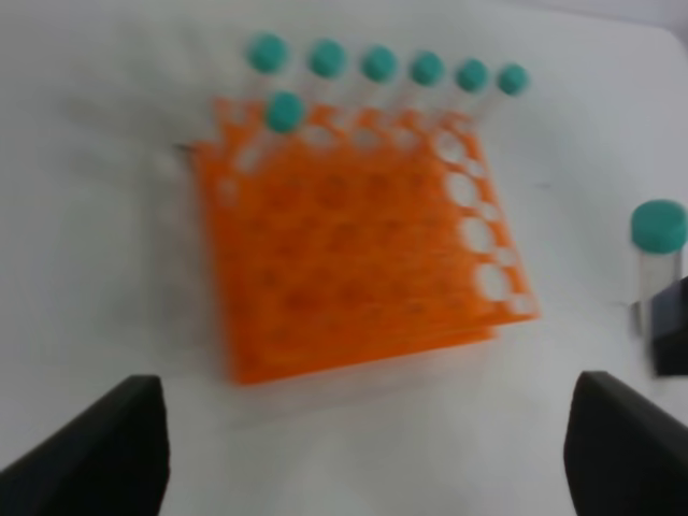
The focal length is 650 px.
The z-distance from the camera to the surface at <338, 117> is 46.2 centimeters.
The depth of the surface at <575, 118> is 65.3 centimeters.
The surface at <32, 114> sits 41.4 centimeters from the camera.
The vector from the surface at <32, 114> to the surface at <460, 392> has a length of 33.7 centimeters.
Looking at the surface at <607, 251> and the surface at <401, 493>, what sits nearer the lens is the surface at <401, 493>.
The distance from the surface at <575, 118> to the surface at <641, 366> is 25.4 centimeters.
